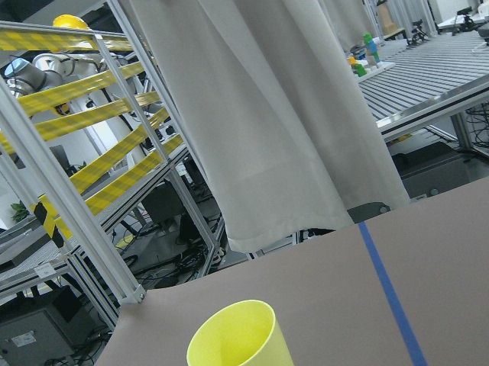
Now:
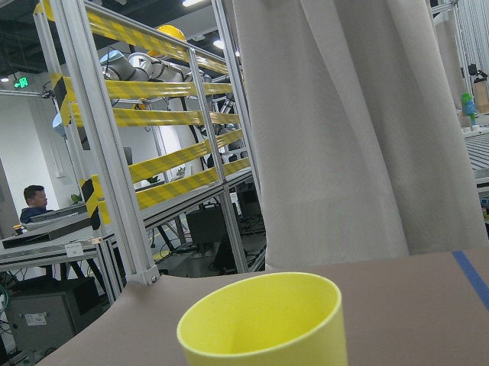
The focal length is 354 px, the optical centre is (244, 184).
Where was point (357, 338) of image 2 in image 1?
[301, 312]
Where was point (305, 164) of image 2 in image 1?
[240, 145]
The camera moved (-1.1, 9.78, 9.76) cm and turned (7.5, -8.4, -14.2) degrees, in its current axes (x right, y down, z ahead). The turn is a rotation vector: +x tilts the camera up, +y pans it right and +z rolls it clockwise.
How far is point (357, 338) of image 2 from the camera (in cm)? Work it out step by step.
Same point in image 1: (301, 312)
Lens distortion: small
Without the rotation = (301, 312) rotated by (-7.5, 8.4, 14.2) degrees = (318, 390)
Disparity in y = 390 − 338 = 52 px
Pixels from centre = 390 − 184 = 206 px
Depth = (focal length × move down − pixels from centre × move ahead) / disparity = (354 × 9.78 − 206 × 9.76) / 52 = (3462.12 − 2010.56) / 52 = 1451.56 / 52 = 27.9 cm
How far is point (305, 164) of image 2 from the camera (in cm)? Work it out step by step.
Same point in image 1: (240, 145)
Lens distortion: small
Without the rotation = (240, 145) rotated by (-7.5, 8.4, 14.2) degrees = (296, 198)
Disparity in y = 198 − 164 = 34 px
Pixels from centre = 198 − 184 = 14 px
Depth = (focal length × move down − pixels from centre × move ahead) / disparity = (354 × 9.78 − 14 × 9.76) / 34 = (3462.12 − 136.64) / 34 = 3325.48 / 34 = 97.8 cm
